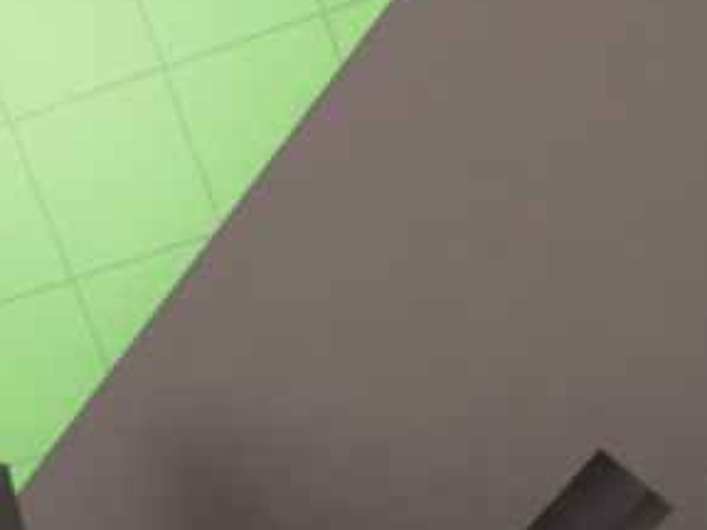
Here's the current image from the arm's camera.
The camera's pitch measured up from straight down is 13°.
